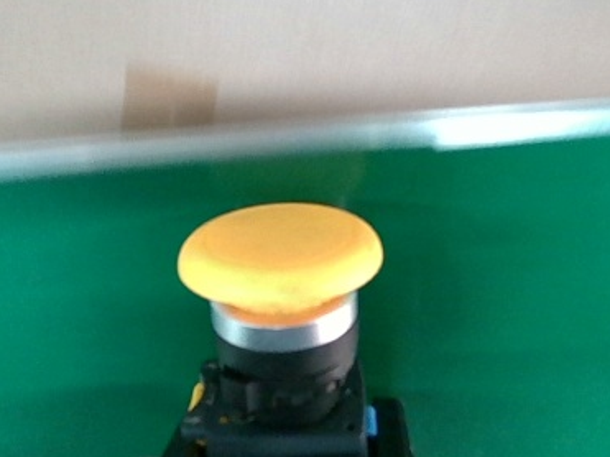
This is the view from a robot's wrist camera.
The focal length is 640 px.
Of the yellow-capped button @ x=281, y=350 and point x=556, y=411, the more remote from the camera is point x=556, y=411.
Of point x=27, y=300 and point x=117, y=83, the more remote from the camera is point x=117, y=83.
Of point x=484, y=35 and point x=0, y=175, the more remote from the camera is point x=484, y=35.
Seen from the camera, point x=347, y=189 lies at a depth of 16.4 centimeters.
